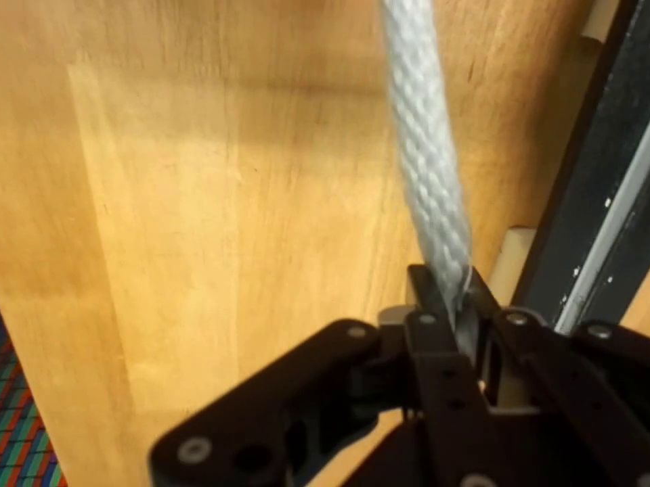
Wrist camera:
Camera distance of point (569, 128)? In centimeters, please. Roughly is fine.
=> It's roughly 27 cm from the lens.
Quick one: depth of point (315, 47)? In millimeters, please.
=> Approximately 238 mm.
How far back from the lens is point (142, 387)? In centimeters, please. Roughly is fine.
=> I'd estimate 37 cm.
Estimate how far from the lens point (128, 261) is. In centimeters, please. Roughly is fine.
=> Its depth is about 31 cm.
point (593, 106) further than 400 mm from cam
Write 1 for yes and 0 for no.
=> 0
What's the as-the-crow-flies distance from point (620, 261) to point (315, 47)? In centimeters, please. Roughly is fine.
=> Close to 19 cm.
